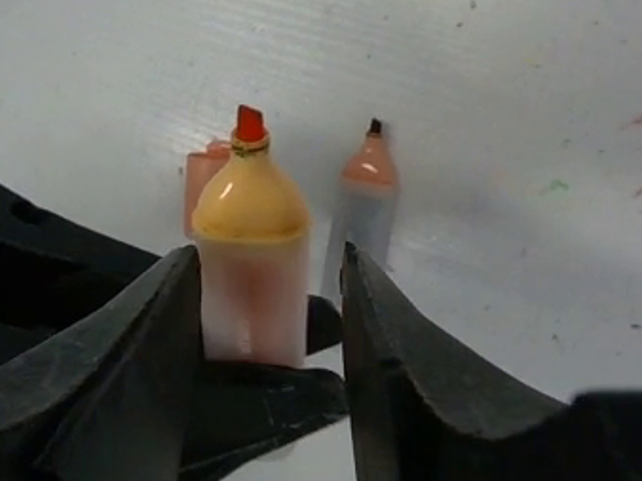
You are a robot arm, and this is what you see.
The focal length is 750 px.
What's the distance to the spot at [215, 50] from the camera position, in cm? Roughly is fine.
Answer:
33 centimeters
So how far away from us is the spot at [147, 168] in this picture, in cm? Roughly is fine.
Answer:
36 centimeters
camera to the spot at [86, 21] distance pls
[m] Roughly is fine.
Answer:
0.35 meters
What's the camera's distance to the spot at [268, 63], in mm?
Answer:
326 millimeters
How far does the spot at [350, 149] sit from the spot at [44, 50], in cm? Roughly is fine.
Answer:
17 centimeters
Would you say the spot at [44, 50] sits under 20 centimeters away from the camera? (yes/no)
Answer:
No
